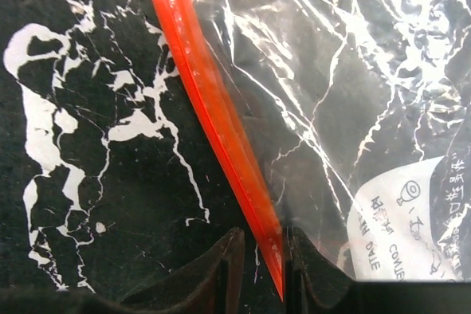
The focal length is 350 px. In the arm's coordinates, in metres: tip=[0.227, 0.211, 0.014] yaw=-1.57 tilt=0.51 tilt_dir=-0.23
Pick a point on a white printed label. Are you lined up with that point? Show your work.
White printed label: at (396, 253)
Where the gripper would land: (261, 233)
Gap right in the picture ≈ 0.068 m
Gap up in the picture ≈ -0.020 m
Picture right, in the arm's axes = (cos(yaw), sin(yaw)) = (cos(-1.57), sin(-1.57)) = (0.001, -1.000)
Picture up, in the arm's axes = (-sin(yaw), cos(yaw)) = (1.000, 0.001)
Move = gap right × picture right + gap up × picture up = 0.068 × (0.001, -1.000) + (-0.020) × (1.000, 0.001) = (-0.020, -0.068) m
Target = tip + move = (0.227, 0.211) + (-0.020, -0.068) = (0.207, 0.143) m
Length of the move = √((-0.020)² + (-0.068)²) = 0.071 m
Lined up (within 0.02 m)? 0.071 ≥ 0.02, so no
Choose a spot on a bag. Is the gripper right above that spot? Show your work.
Bag: at (408, 119)
Where the gripper would land: (261, 233)
Gap right in the picture ≈ 0.063 m
Gap up in the picture ≈ 0.047 m
Picture right, in the arm's axes = (cos(yaw), sin(yaw)) = (cos(-1.57), sin(-1.57)) = (0.001, -1.000)
Picture up, in the arm's axes = (-sin(yaw), cos(yaw)) = (1.000, 0.001)
Move = gap right × picture right + gap up × picture up = 0.063 × (0.001, -1.000) + 0.047 × (1.000, 0.001) = (0.047, -0.063) m
Target = tip + move = (0.227, 0.211) + (0.047, -0.063) = (0.274, 0.148) m
Length of the move = √(0.047² + (-0.063)²) = 0.079 m
Lined up (within 0.02 m)? 0.079 ≥ 0.02, so no
